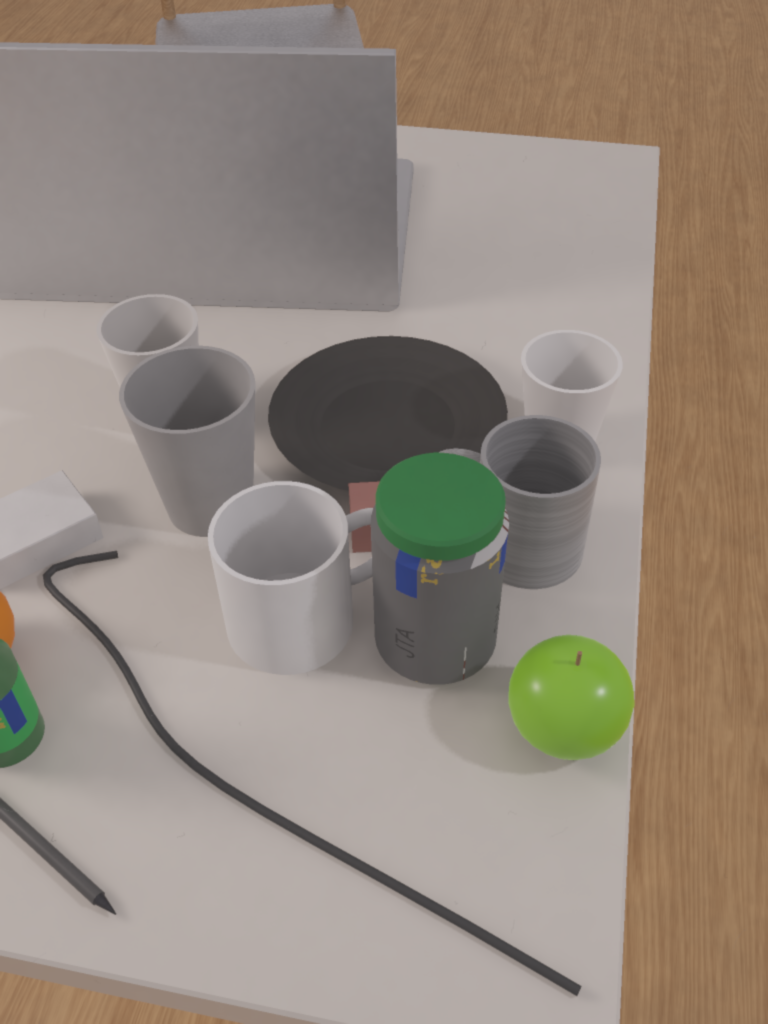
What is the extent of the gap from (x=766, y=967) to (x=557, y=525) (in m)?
1.004

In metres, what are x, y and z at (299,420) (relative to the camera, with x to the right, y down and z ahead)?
(-0.062, -0.067, 0.766)

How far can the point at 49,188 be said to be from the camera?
79.9 centimetres

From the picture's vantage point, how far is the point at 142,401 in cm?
67.1

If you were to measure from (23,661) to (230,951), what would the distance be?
0.227 m

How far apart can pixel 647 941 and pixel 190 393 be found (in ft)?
3.442

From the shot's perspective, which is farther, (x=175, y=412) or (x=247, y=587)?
(x=175, y=412)

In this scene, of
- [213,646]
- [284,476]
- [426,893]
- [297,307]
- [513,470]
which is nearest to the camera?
[426,893]

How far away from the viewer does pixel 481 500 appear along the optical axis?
0.546 m

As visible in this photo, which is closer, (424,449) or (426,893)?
(426,893)

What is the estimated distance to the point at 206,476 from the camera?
652 mm

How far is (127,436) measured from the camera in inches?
30.44

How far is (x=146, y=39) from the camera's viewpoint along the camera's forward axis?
10.969 ft

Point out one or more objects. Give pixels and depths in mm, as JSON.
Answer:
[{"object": "laptop", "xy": [202, 175], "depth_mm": 780}, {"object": "cup", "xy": [198, 454], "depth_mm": 635}]

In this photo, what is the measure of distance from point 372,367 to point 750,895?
39.69 inches

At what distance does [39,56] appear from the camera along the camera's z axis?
0.714 metres

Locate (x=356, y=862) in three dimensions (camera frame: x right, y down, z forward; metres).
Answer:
(-0.014, 0.182, 0.540)

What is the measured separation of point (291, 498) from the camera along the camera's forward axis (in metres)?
0.624
